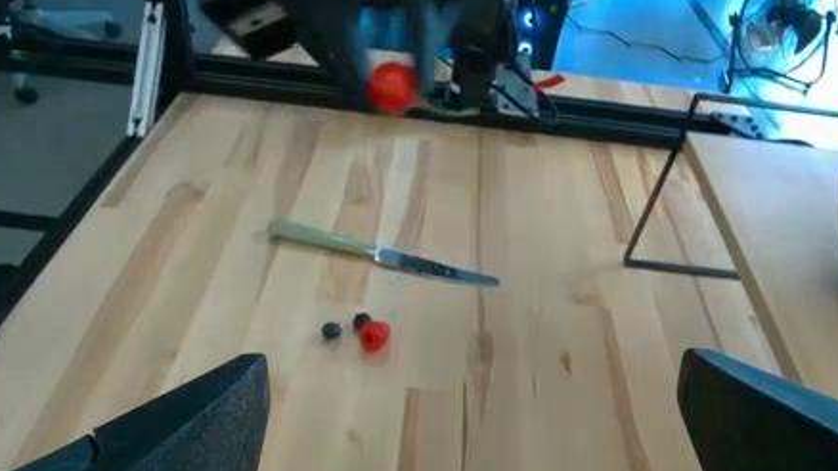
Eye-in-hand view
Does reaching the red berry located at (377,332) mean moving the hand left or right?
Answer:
left
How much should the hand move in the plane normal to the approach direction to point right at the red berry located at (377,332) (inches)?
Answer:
left 2.1; down 6.2
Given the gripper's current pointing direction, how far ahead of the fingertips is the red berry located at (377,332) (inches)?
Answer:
13.9
